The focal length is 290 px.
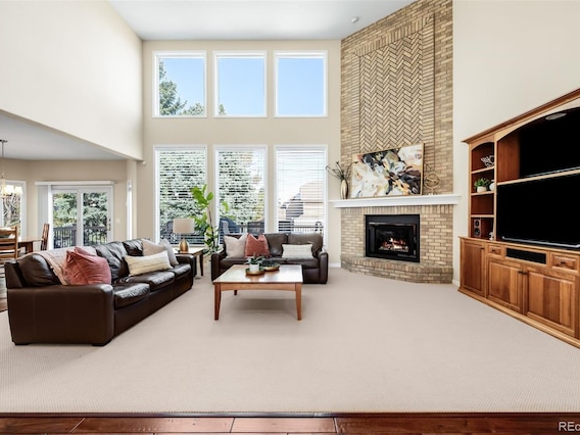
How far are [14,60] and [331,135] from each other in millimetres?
5614

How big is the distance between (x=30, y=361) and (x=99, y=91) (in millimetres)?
4881

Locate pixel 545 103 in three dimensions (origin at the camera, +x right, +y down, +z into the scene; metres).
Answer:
(2.83, -1.26, 3.17)

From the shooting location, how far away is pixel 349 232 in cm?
694

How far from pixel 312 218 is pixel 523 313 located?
462cm

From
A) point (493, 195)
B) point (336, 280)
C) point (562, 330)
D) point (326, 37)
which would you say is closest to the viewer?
point (562, 330)

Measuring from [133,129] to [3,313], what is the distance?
14.6 feet

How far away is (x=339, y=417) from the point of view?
185 cm

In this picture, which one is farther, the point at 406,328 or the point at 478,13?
the point at 478,13

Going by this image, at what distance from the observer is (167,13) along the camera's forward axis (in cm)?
630

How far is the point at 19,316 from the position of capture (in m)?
2.94

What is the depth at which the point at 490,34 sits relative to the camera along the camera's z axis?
183 inches

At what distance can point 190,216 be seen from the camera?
24.2 feet

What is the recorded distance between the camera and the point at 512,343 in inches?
112

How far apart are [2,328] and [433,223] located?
651 cm

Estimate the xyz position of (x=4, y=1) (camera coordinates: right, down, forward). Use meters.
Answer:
(-3.49, -2.65, 3.71)

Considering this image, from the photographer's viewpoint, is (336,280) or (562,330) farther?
(336,280)

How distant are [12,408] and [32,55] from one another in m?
4.42

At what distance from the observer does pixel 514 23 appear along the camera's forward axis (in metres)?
4.22

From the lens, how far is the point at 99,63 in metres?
5.63

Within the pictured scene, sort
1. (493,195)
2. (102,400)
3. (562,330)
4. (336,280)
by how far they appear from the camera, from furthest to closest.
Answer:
(336,280), (493,195), (562,330), (102,400)

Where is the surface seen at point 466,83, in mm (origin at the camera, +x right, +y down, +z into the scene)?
(3115, -2371, 5103)

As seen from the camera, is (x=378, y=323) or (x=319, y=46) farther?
(x=319, y=46)
